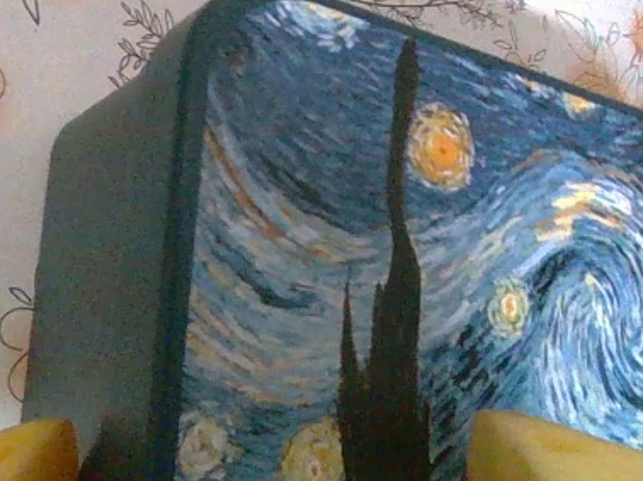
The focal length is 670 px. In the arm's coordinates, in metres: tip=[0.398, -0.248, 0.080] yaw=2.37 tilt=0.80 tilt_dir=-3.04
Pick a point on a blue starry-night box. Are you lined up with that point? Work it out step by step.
Blue starry-night box: pixel (341, 232)
Going straight down, the gripper lands at: (273, 448)
Offset right in the image ≈ 0.000 m
Offset up in the image ≈ 0.030 m
Image right, in the arm's axes = (cos(yaw), sin(yaw)) = (cos(2.37), sin(2.37)) = (-0.717, 0.697)
Image up, in the arm's axes = (-sin(yaw), cos(yaw)) = (-0.697, -0.717)
Move = offset right × image right + offset up × image up = 0.000 × (-0.717, 0.697) + 0.030 × (-0.697, -0.717) = (-0.021, -0.022) m
New position = tip + move = (0.398, -0.248) + (-0.021, -0.022) = (0.377, -0.270) m
Distance to move = √((-0.021)² + (-0.022)²) = 0.030 m
Lined up (within 0.02 m)? 0.030 ≥ 0.02, so no
